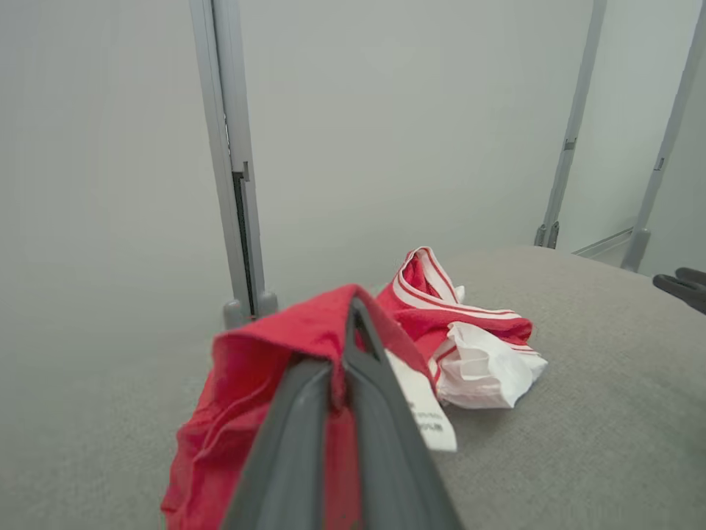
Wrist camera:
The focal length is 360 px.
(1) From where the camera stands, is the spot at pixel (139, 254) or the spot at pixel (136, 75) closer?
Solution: spot at pixel (136, 75)
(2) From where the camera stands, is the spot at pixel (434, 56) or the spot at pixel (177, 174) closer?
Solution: spot at pixel (177, 174)
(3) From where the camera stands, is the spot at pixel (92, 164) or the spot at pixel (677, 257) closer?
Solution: spot at pixel (92, 164)
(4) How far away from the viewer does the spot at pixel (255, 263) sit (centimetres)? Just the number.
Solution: 70.5
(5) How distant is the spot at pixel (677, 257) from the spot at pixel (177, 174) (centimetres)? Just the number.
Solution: 114.0
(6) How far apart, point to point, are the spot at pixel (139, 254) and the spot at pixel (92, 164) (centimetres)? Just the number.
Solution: 15.0
